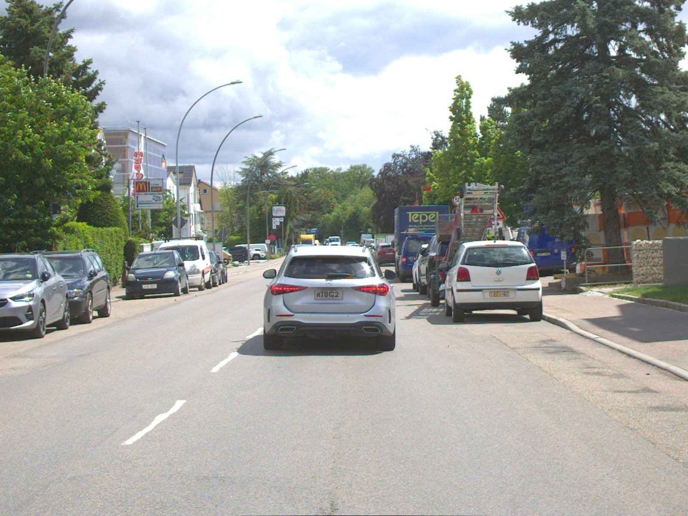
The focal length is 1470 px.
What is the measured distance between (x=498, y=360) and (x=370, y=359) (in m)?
1.71

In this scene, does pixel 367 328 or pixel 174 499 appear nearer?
pixel 174 499

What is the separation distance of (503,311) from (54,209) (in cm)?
1970

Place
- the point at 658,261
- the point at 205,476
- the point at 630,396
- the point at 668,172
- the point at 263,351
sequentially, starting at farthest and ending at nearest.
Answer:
the point at 668,172, the point at 658,261, the point at 263,351, the point at 630,396, the point at 205,476

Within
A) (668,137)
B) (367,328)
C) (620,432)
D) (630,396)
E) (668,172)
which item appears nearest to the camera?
(620,432)

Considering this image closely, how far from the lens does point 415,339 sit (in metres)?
23.1

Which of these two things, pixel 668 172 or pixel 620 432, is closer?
pixel 620 432

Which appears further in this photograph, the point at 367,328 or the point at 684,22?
the point at 684,22

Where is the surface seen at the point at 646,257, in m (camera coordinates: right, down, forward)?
(8.99, 0.00, 43.75)

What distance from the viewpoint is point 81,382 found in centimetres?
1653

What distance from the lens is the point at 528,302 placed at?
26440 mm

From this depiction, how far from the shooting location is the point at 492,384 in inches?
626

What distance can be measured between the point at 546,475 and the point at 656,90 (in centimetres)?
3221

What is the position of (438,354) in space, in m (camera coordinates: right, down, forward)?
(1.29, 1.31, 20.07)

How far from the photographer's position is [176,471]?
1006 centimetres

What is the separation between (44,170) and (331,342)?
24.1m

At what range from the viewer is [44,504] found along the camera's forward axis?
879cm

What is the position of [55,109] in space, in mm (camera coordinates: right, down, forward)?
(-8478, -4352, 43330)

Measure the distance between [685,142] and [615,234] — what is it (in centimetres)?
430

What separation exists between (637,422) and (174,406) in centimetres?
435

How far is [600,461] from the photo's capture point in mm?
10303

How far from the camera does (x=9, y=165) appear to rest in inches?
1647

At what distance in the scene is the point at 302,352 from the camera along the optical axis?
68.7 feet
